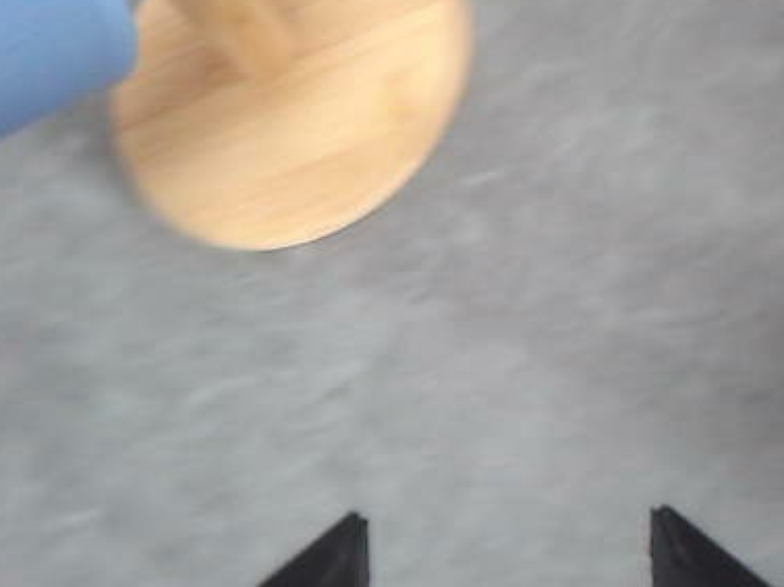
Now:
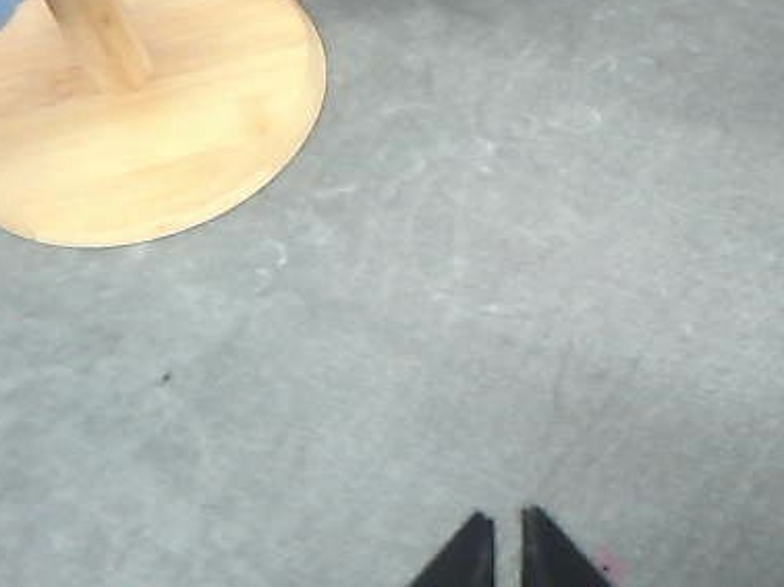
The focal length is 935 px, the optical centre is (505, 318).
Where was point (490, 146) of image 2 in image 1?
[646, 111]
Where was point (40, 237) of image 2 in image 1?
[212, 241]
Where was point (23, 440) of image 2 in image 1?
[222, 451]
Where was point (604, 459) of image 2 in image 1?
[767, 493]
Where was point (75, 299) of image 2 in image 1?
[250, 306]
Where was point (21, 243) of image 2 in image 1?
[198, 245]
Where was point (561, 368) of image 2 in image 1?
[722, 386]
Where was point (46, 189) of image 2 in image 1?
[211, 195]
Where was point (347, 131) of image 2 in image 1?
[492, 101]
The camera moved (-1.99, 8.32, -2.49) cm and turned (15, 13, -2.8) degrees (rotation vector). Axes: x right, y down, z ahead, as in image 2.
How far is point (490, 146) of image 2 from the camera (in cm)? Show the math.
Match in image 1: (646, 111)
Lens distortion: small
Without the rotation = (646, 111) rotated by (-15, -13, 2.8) degrees = (434, 362)
Disparity in y = 362 - 146 = 216 px
Pixels from centre = 362 - 318 = 44 px
Depth = (focal length * move down - pixels from centre * move ahead) / disparity = (935 * 8.32 - 44 * (-2.49)) / 216 = (7779.2 - (-109.56)) / 216 = 7888.76 / 216 = 36.5 cm
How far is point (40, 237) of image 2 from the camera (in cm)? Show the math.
Match in image 1: (212, 241)
Lens distortion: small
Without the rotation = (212, 241) rotated by (-15, -13, 2.8) degrees = (-51, 472)
Disparity in y = 472 - 237 = 235 px
Pixels from centre = 472 - 318 = 154 px
Depth = (focal length * move down - pixels from centre * move ahead) / disparity = (935 * 8.32 - 154 * (-2.49)) / 235 = (7779.2 - (-383.46)) / 235 = 8162.66 / 235 = 34.7 cm
